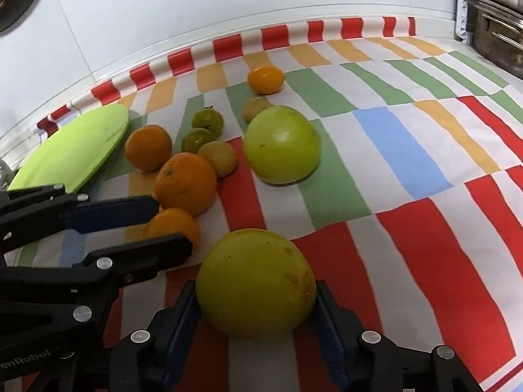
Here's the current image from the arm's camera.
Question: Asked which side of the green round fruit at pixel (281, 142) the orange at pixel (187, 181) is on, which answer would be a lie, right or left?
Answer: right

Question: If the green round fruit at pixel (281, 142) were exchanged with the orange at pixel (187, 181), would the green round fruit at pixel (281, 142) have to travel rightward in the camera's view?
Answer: no

